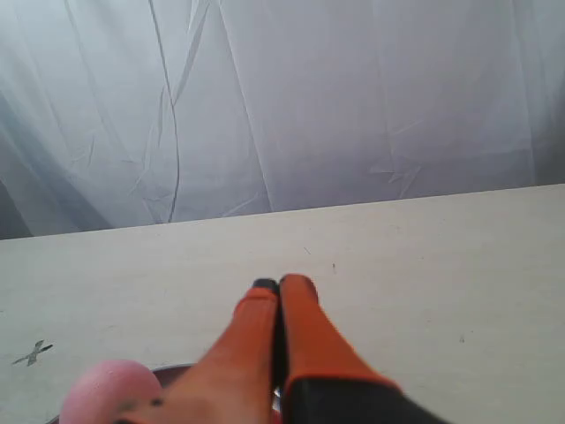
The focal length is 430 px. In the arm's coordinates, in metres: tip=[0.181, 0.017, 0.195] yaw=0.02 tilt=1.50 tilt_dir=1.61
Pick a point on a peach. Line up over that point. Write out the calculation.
Peach: pixel (107, 389)
Where the gripper would land: below the image
Error right in the image ≈ -0.160 m
Error up in the image ≈ 0.136 m
Image right, in the arm's axes = (cos(yaw), sin(yaw)) = (cos(0.02), sin(0.02)) = (1.000, 0.020)
Image up, in the arm's axes = (-sin(yaw), cos(yaw)) = (-0.020, 1.000)
Move = error right × image right + error up × image up = -0.160 × (1.000, 0.020) + 0.136 × (-0.020, 1.000) = (-0.163, 0.133) m
New position = tip + move = (0.181, 0.017) + (-0.163, 0.133) = (0.018, 0.150) m
Length of the move = √((-0.163)² + 0.133²) = 0.210 m
Lined up to begin with (within 0.02 m)? 0.210 ≥ 0.02, so no
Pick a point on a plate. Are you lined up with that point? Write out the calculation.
Plate: pixel (169, 371)
Where the gripper would land: below the image
Error right in the image ≈ -0.155 m
Error up in the image ≈ 0.219 m
Image right, in the arm's axes = (cos(yaw), sin(yaw)) = (cos(0.02), sin(0.02)) = (1.000, 0.020)
Image up, in the arm's axes = (-sin(yaw), cos(yaw)) = (-0.020, 1.000)
Move = error right × image right + error up × image up = -0.155 × (1.000, 0.020) + 0.219 × (-0.020, 1.000) = (-0.159, 0.216) m
New position = tip + move = (0.181, 0.017) + (-0.159, 0.216) = (0.022, 0.233) m
Length of the move = √((-0.159)² + 0.216²) = 0.268 m
Lined up (within 0.02 m)? 0.268 ≥ 0.02, so no
